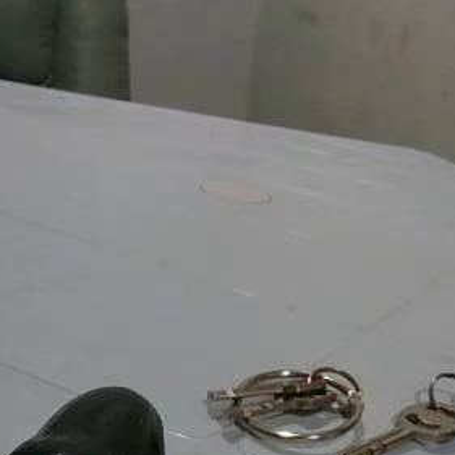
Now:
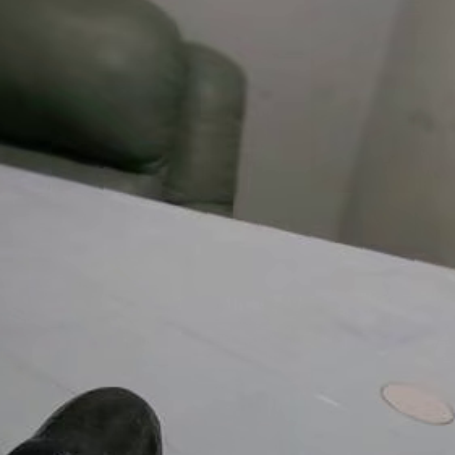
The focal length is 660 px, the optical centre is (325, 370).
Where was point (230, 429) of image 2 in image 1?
[66, 195]
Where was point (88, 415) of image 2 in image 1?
on the gripper
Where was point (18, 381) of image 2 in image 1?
out of view
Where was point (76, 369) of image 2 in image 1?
out of view
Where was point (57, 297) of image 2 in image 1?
out of view
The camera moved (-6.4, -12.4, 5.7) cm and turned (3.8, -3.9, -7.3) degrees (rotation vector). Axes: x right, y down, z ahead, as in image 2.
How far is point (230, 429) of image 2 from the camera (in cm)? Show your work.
In image 1: (66, 195)
Lens distortion: small
Corrected for the turn = (66, 195) rotated by (-3.8, 3.9, 7.3) degrees = (141, 217)
Parallax in y = 217 - 429 = -212 px
Pixels from centre = 217 - 370 = -153 px
Depth = (focal length * move down - pixels from centre * move ahead) / parallax = (660 * (-12.4) - (-153) * 5.7) / (-212) = (-8184 - (-872.1)) / (-212) = -7311.9 / (-212) = 34.5 cm
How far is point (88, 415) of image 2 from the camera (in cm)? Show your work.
In image 1: it moves with the camera, so can't triangulate
Depth ~ 8.7 cm
